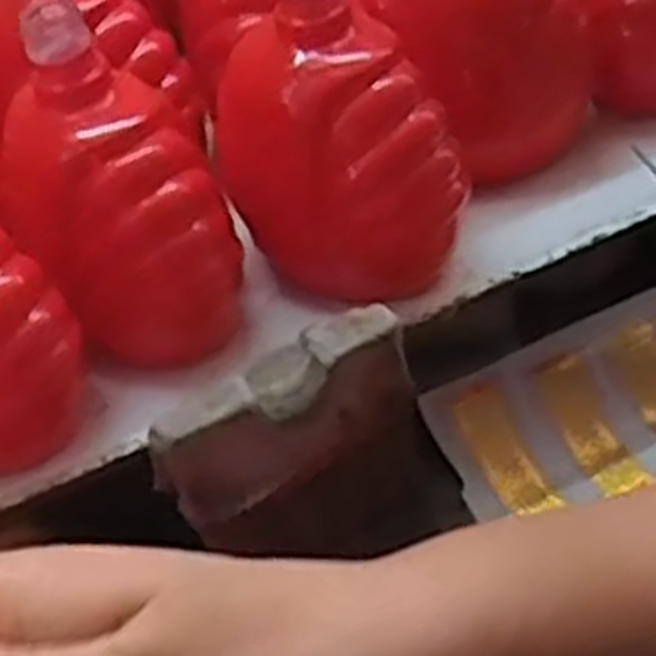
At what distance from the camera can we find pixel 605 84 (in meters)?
0.664

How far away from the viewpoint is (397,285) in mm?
580

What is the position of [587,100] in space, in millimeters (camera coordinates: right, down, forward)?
(144, -126, 656)

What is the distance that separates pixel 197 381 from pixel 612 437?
24.4cm

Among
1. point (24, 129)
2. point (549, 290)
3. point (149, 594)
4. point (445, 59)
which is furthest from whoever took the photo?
point (549, 290)

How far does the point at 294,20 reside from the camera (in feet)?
1.692

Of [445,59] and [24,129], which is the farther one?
[445,59]

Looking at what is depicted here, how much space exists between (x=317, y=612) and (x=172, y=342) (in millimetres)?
318

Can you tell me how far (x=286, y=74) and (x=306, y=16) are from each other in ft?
0.091

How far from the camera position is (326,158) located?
54.7 centimetres

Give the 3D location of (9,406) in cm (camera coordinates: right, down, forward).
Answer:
(-13.7, 3.4, 50.9)

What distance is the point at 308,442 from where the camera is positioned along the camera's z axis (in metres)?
0.534

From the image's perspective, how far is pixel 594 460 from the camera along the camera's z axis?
25.88 inches

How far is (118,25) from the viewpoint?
609 millimetres

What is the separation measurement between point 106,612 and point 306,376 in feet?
0.940

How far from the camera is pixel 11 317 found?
494mm

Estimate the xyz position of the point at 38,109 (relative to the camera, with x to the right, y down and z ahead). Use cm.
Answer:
(-12.5, -9.4, 51.6)

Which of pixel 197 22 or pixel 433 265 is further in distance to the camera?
pixel 197 22

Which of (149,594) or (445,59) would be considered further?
(445,59)

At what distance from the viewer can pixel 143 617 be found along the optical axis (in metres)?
0.249

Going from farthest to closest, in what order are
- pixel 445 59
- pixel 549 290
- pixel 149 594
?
pixel 549 290, pixel 445 59, pixel 149 594

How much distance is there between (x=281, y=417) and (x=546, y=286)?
0.739 ft

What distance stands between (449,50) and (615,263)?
0.153 meters
